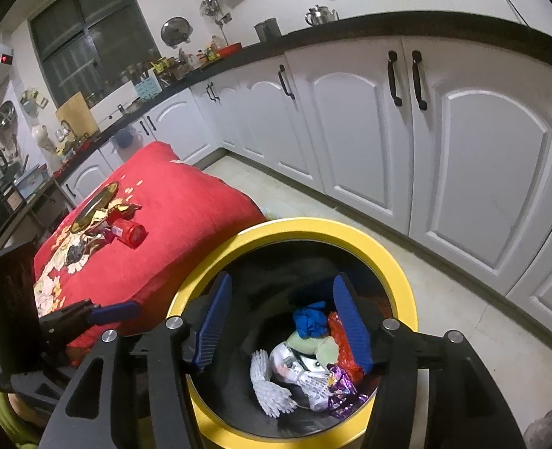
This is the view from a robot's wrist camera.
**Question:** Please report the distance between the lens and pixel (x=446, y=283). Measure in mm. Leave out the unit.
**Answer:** 573

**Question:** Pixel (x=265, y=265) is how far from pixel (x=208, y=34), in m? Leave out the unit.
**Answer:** 2.429

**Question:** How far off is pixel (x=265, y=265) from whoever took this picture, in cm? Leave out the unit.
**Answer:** 32.4

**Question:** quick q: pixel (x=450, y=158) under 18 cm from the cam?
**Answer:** no

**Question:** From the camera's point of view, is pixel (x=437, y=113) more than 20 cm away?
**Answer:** yes

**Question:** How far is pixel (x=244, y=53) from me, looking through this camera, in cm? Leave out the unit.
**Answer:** 69.6

